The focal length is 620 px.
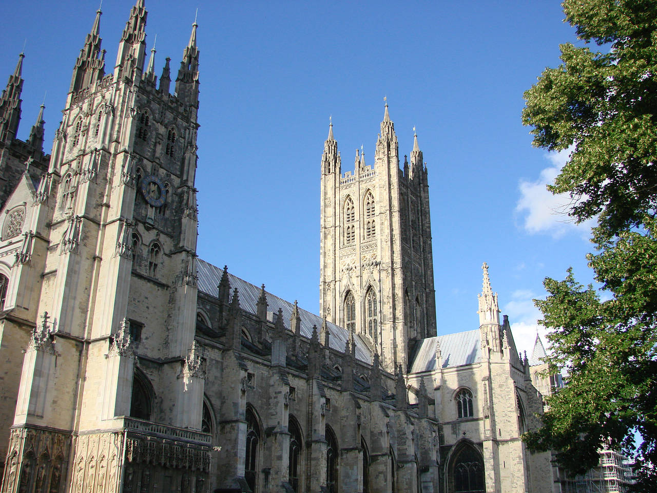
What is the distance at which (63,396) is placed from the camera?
77.0 ft

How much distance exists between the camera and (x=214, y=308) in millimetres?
35844

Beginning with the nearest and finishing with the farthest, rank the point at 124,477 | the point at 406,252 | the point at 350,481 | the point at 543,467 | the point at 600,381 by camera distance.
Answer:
1. the point at 600,381
2. the point at 124,477
3. the point at 350,481
4. the point at 543,467
5. the point at 406,252

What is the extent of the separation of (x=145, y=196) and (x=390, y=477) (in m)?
21.9

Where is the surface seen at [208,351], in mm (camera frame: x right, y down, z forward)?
(-5589, 4870, 28703)

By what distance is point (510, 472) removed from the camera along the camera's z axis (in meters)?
43.2

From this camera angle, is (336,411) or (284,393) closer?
(284,393)

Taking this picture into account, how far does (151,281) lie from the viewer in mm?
27750

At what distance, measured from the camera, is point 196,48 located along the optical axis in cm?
3612

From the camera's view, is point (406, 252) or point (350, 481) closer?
point (350, 481)

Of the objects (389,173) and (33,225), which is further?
(389,173)

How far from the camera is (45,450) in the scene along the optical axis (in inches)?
867

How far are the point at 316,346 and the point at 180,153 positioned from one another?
13052 millimetres

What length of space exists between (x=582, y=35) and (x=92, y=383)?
69.6 ft

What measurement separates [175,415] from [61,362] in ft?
16.4

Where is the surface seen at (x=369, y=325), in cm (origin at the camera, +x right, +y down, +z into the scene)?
(366, 706, 5516)

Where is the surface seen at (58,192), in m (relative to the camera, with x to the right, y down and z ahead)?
(-12.59, -2.52, 28.67)

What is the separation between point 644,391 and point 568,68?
29.9ft

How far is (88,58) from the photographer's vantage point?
33.2m

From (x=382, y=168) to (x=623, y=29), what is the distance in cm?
4297

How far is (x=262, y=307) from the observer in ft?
125

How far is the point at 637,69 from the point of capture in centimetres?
1577

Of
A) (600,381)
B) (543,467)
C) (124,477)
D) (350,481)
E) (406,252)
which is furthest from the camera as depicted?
(406,252)
